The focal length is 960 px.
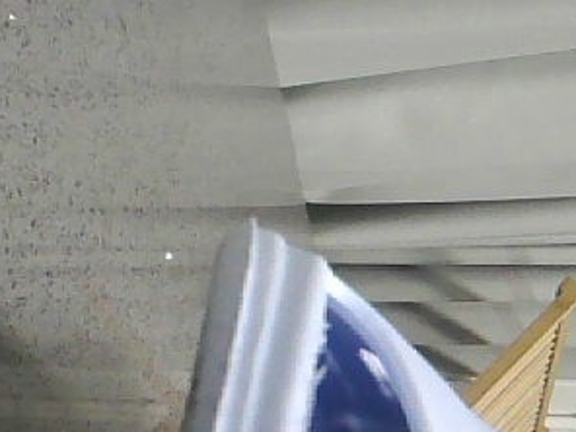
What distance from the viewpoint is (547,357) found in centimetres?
108.9

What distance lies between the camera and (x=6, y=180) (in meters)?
0.291

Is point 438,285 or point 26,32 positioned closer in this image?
point 26,32

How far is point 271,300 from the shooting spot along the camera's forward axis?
10.2cm

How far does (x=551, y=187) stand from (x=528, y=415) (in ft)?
1.305

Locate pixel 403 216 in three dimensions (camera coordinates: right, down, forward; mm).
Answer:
(123, 2, 1039)

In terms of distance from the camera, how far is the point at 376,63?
798 millimetres

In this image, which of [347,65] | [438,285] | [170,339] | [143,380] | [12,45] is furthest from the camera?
[438,285]

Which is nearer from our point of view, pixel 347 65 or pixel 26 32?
pixel 26 32

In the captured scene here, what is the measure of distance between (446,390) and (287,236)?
0.680 m

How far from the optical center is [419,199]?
994 millimetres

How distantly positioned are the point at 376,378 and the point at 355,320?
0.036 feet

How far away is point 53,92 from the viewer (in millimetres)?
329

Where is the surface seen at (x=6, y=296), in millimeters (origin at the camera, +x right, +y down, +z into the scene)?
(-87, 25, 289)

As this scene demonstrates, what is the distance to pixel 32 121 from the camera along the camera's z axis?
310 mm

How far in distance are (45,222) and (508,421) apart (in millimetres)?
920

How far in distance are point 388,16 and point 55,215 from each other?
47.8 centimetres

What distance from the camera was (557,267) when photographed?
109.2 centimetres

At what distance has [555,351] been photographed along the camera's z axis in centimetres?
108.8

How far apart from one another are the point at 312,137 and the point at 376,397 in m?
0.742

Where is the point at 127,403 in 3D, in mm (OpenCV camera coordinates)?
(-68, 80, 402)

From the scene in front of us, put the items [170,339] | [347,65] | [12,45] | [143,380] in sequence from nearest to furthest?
1. [12,45]
2. [143,380]
3. [170,339]
4. [347,65]
